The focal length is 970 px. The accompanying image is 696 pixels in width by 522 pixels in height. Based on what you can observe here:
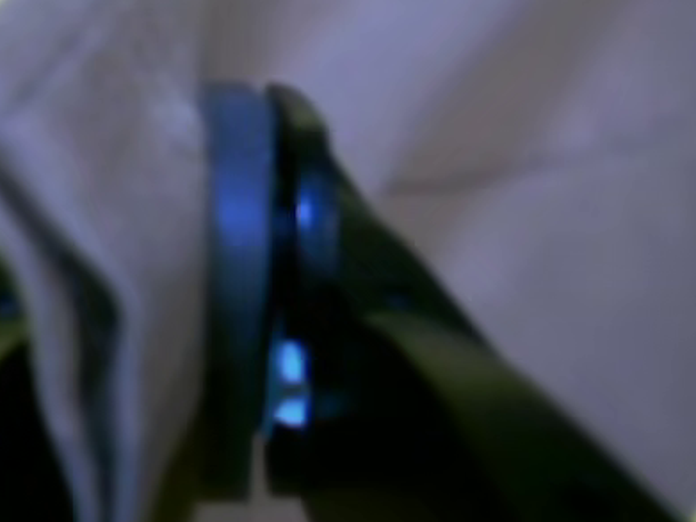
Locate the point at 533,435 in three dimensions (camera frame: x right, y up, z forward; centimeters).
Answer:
(1.4, -1.3, 7.7)

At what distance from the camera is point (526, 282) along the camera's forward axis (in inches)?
9.02

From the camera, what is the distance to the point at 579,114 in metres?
0.25

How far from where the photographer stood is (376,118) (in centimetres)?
19.4

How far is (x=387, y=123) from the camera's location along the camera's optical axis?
19.5 centimetres

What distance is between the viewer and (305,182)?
4.10 inches

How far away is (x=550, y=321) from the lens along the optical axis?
0.761 ft

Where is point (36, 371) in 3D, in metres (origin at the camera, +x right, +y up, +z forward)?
(-0.029, -0.010, 0.088)

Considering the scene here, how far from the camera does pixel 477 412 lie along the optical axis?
0.08 m

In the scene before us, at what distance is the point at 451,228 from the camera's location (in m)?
0.22

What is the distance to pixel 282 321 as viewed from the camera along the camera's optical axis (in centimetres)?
10.6
